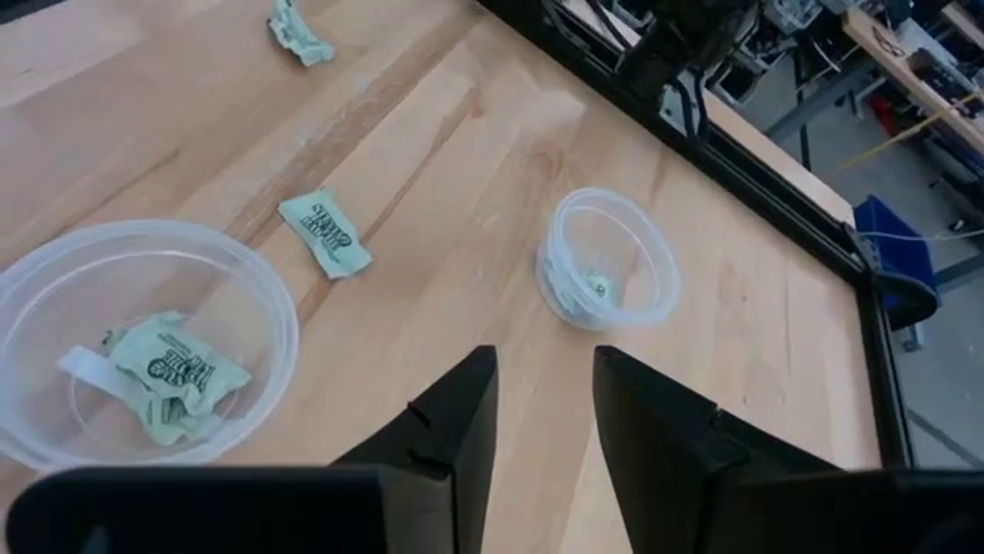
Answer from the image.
If this photo were mirrored side-to-side, on which side of centre would the small light-green packet at [312, 214] be: left or right? Right.
Do you disagree or agree: the gripper isn't to the left of the small light-green packet at [312, 214] in the wrist camera image. Agree.
Would moving the gripper left in the camera's view bring it closer to the green packet at [176, 363]? Yes.
